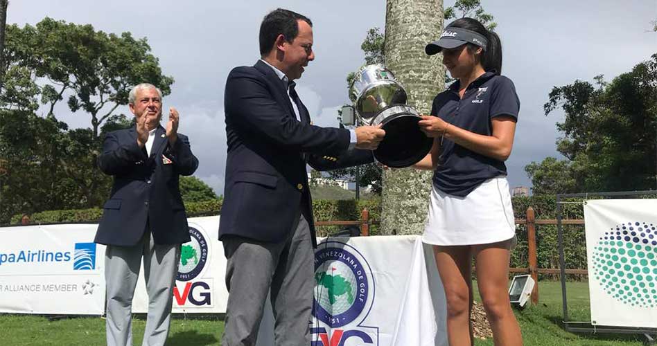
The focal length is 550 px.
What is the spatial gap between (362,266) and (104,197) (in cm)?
3013

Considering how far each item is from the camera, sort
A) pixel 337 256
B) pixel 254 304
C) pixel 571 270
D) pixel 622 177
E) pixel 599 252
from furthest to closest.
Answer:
pixel 622 177 → pixel 571 270 → pixel 599 252 → pixel 337 256 → pixel 254 304

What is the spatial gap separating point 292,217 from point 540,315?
5.55 meters

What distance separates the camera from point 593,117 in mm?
30297

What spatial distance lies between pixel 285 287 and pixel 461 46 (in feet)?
5.30

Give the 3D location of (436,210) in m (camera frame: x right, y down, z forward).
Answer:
(0.59, 0.20, 2.97)

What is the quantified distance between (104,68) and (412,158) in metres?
29.3

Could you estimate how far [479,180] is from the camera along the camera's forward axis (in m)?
2.82

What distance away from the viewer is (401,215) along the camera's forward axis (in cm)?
583

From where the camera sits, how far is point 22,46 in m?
27.1

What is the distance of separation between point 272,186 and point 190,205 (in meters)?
18.5

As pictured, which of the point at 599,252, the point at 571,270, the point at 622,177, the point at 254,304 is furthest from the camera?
the point at 622,177

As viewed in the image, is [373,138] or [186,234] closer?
[373,138]

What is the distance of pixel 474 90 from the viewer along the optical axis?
295 cm

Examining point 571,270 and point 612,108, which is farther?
point 612,108

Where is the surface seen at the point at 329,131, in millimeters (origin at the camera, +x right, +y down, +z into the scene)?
(5, -213, 2773)

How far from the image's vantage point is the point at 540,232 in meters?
15.0

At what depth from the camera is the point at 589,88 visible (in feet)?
107

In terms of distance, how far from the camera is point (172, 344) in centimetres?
553

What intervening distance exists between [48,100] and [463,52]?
2850 centimetres

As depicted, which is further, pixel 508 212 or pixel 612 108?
pixel 612 108

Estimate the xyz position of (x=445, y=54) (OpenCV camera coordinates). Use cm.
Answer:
(65, -66, 301)

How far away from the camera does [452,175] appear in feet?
9.53
